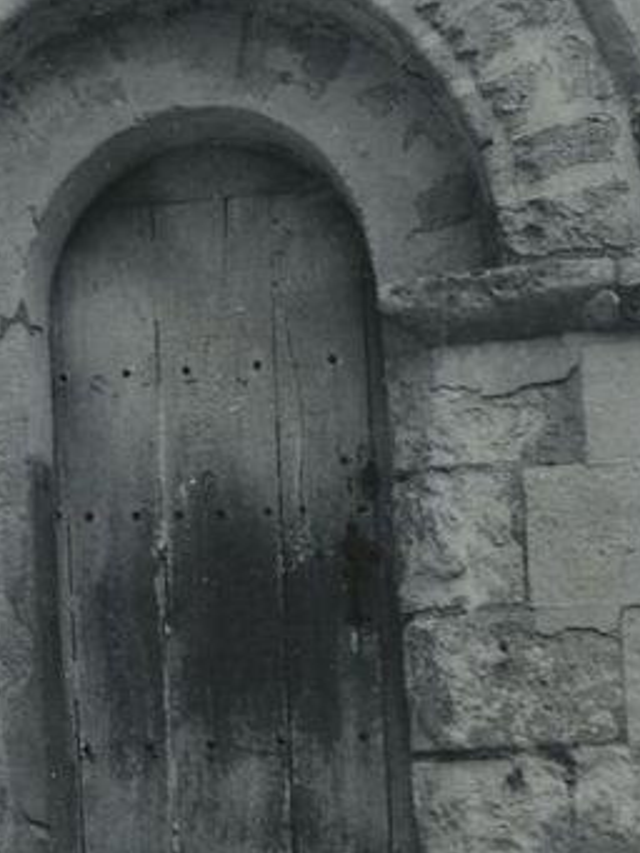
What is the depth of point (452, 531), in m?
4.523
